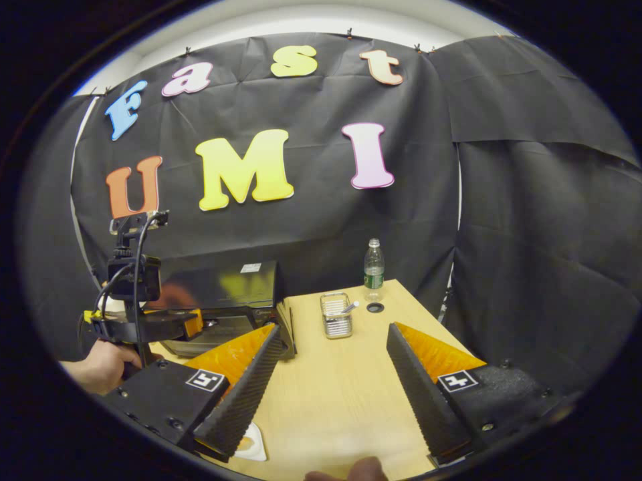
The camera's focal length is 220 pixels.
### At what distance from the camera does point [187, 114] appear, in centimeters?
~58 cm.

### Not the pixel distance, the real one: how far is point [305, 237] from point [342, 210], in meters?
~0.17 m.

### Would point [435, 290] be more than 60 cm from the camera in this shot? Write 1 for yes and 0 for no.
1

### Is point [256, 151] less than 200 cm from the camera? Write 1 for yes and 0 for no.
1

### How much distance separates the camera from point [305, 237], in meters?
~0.77 m.

